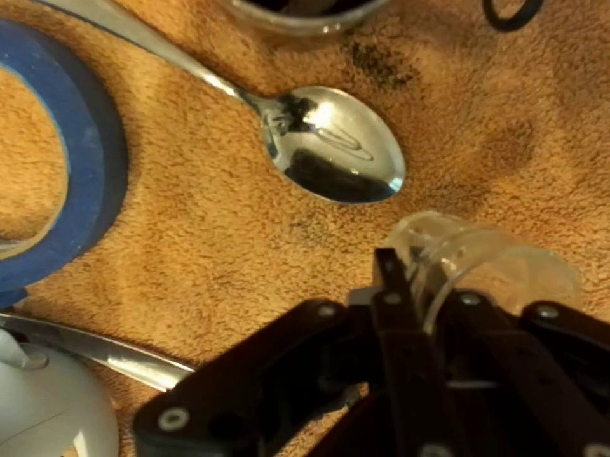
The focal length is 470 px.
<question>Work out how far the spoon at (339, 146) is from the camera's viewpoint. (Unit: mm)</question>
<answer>I'd say 193 millimeters.</answer>
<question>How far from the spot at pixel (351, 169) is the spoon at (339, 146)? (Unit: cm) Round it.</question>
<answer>About 1 centimeter, straight-line.</answer>
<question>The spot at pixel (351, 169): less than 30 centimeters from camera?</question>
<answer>yes</answer>
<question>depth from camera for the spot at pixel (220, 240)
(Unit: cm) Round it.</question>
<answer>Maybe 21 centimeters.</answer>
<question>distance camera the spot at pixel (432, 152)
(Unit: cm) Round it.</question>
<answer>I'd estimate 21 centimeters.</answer>
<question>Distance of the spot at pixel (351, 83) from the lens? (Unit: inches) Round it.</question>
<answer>Around 8 inches.</answer>
